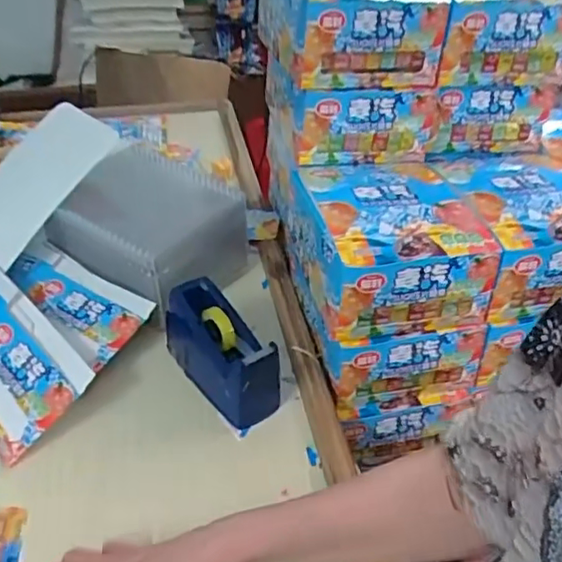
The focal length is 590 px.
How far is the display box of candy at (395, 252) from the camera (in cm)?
61.3
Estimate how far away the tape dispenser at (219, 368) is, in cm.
57.2
